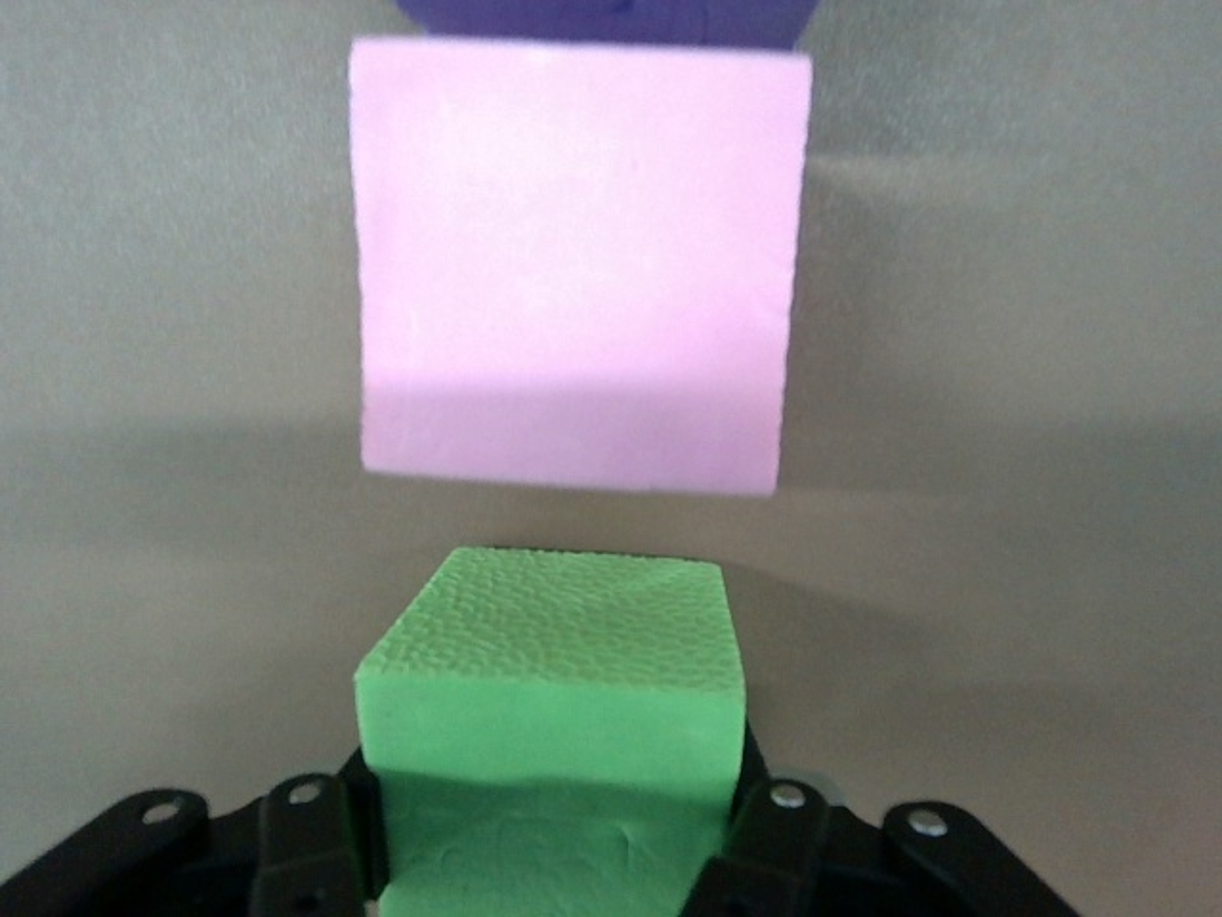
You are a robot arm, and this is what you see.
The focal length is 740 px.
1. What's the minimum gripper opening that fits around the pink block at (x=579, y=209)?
about 5.9 centimetres
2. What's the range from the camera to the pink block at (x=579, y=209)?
about 9.8 centimetres
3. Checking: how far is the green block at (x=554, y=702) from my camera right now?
about 11.1 centimetres
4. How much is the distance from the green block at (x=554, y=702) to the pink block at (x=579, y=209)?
about 7.1 centimetres
